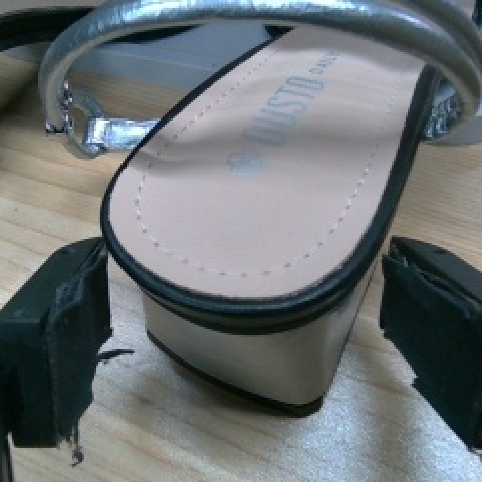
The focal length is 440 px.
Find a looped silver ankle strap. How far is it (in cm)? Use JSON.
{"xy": [422, 27], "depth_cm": 6.7}
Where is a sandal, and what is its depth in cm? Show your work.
Pixel: (254, 193)
Edge pixels: (67, 32), (394, 207)
Apparent size = √((394 − 67)² + (207 − 32)²) = 371 px
Real size ≈ 6.8 cm
Distance = focal length × real size ÷ apparent size = 440 × 6.8 ÷ 371 = 8.1 cm
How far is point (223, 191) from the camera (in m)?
0.085
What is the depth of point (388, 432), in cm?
10.1
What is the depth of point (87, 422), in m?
0.110
